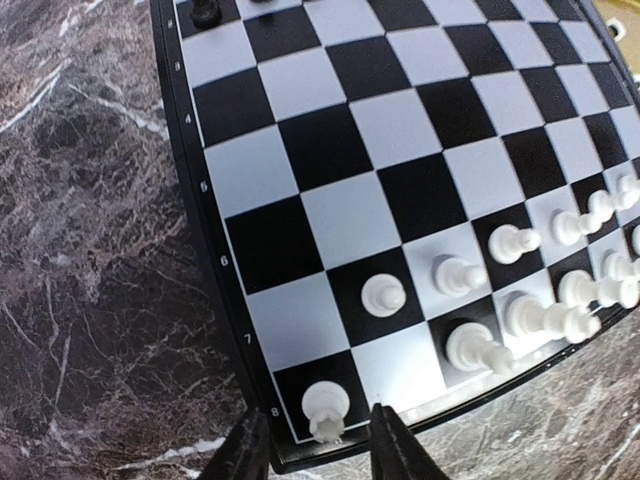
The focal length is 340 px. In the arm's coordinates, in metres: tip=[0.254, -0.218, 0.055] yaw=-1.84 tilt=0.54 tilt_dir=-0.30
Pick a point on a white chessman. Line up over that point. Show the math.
White chessman: pixel (556, 320)
Spot straight below the gripper: (317, 394)
Gap right in the image ≈ 0.083 m
Gap up in the image ≈ 0.026 m
Image right, in the arm's axes = (cos(yaw), sin(yaw)) = (cos(-1.84), sin(-1.84)) = (-0.266, -0.964)
Image up, in the arm's axes = (-sin(yaw), cos(yaw)) = (0.964, -0.266)
Move = gap right × image right + gap up × image up = 0.083 × (-0.266, -0.964) + 0.026 × (0.964, -0.266) = (0.003, -0.087) m
New position = tip + move = (0.254, -0.218) + (0.003, -0.087) = (0.257, -0.305) m
Distance to move = √(0.003² + (-0.087)²) = 0.087 m
Lined up to begin with (within 0.02 m)? 0.087 ≥ 0.02, so no
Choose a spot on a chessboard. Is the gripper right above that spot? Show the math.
Chessboard: pixel (407, 172)
Spot straight below the gripper: (317, 394)
Gap right in the image ≈ 0.037 m
Gap up in the image ≈ 0.086 m
Image right, in the arm's axes = (cos(yaw), sin(yaw)) = (cos(-1.84), sin(-1.84)) = (-0.266, -0.964)
Image up, in the arm's axes = (-sin(yaw), cos(yaw)) = (0.964, -0.266)
Move = gap right × image right + gap up × image up = 0.037 × (-0.266, -0.964) + 0.086 × (0.964, -0.266) = (0.073, -0.059) m
New position = tip + move = (0.254, -0.218) + (0.073, -0.059) = (0.327, -0.277) m
Distance to move = √(0.073² + (-0.059)²) = 0.094 m
Lined up (within 0.02 m)? 0.094 ≥ 0.02, so no
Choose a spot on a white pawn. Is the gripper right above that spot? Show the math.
White pawn: pixel (510, 242)
Spot straight below the gripper: (317, 394)
Gap right in the image ≈ 0.078 m
Gap up in the image ≈ 0.056 m
Image right, in the arm's axes = (cos(yaw), sin(yaw)) = (cos(-1.84), sin(-1.84)) = (-0.266, -0.964)
Image up, in the arm's axes = (-sin(yaw), cos(yaw)) = (0.964, -0.266)
Move = gap right × image right + gap up × image up = 0.078 × (-0.266, -0.964) + 0.056 × (0.964, -0.266) = (0.033, -0.090) m
New position = tip + move = (0.254, -0.218) + (0.033, -0.090) = (0.287, -0.308) m
Distance to move = √(0.033² + (-0.090)²) = 0.096 m
Lined up (within 0.02 m)? 0.096 ≥ 0.02, so no
